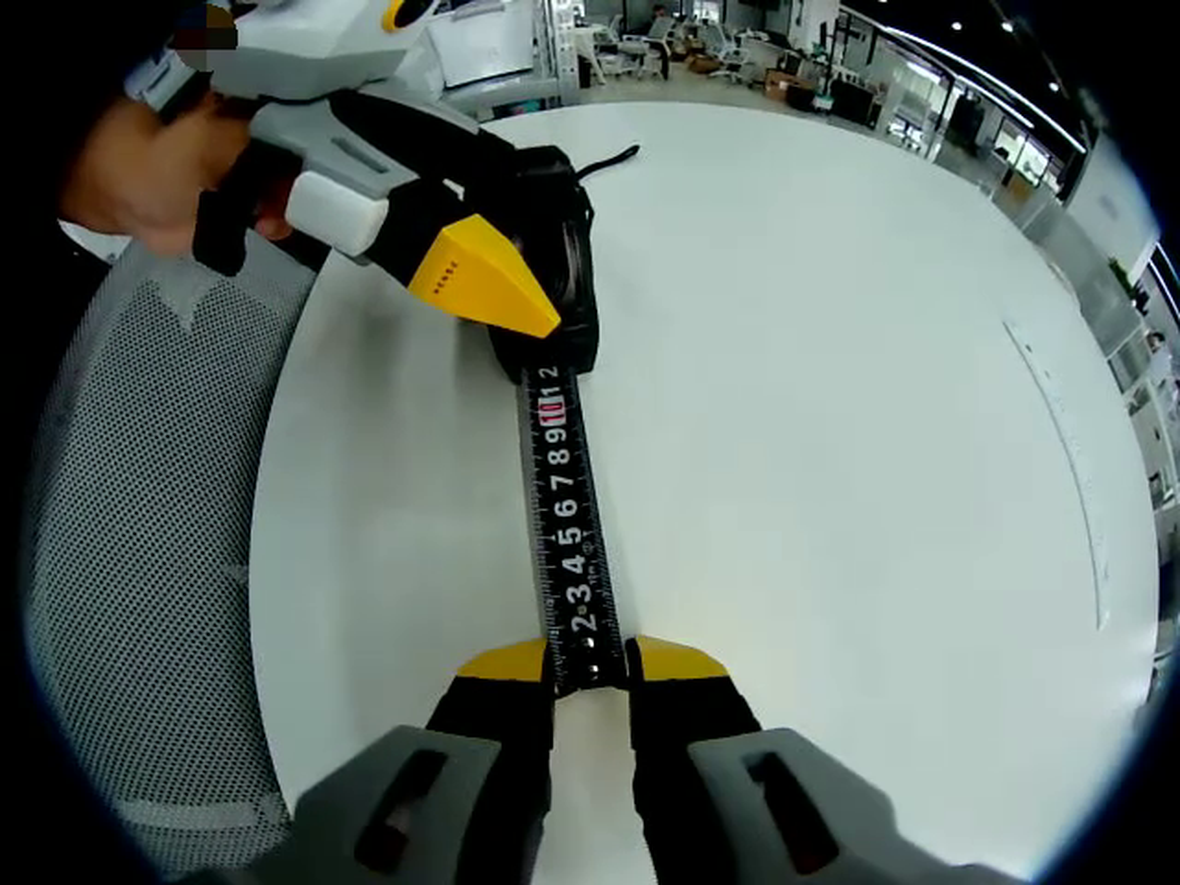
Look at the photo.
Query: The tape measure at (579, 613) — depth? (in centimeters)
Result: around 11.7 centimeters
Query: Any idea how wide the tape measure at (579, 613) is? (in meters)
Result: around 0.023 meters
